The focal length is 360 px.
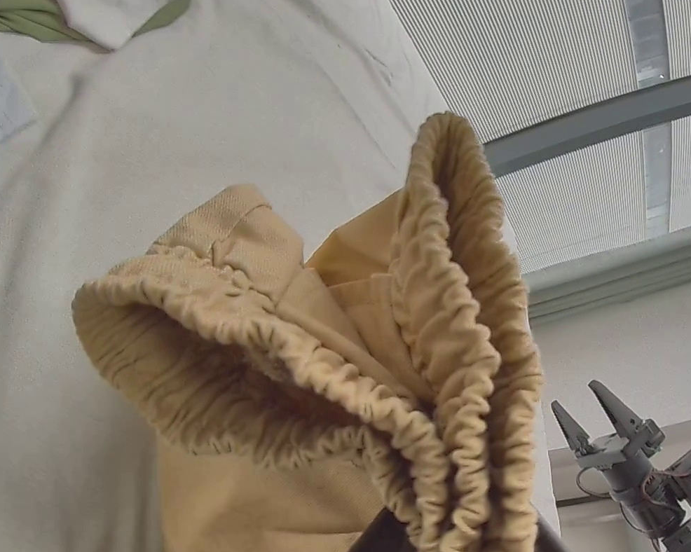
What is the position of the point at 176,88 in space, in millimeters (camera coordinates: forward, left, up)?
(262, 134, 140)

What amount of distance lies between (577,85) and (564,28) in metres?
0.232

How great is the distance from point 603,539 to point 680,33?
2.744 metres

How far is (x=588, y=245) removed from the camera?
1530mm

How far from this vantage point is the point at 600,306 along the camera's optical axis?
5.540 feet

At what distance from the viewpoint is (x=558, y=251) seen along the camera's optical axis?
5.253ft

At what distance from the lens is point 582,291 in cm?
163.2

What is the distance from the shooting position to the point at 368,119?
51.3cm

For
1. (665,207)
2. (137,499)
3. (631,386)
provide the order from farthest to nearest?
(631,386)
(665,207)
(137,499)

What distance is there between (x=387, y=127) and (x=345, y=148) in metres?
0.162

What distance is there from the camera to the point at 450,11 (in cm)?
95.9

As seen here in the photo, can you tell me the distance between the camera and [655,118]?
941 millimetres

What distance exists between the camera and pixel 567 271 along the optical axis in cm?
157.8

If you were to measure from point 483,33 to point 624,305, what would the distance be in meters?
1.602

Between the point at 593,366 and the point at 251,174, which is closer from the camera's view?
the point at 251,174

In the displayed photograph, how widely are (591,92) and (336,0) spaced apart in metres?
1.075

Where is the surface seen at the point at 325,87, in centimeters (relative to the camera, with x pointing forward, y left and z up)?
(43.5, 3.3, 23.2)

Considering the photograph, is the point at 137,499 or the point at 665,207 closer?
the point at 137,499

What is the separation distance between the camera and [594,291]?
5.303 feet

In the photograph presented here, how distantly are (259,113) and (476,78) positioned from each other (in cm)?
108.6

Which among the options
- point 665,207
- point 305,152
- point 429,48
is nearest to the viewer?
point 305,152

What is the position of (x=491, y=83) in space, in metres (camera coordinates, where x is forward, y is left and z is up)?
(1.126, -0.478, 0.694)

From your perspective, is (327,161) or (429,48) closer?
(327,161)
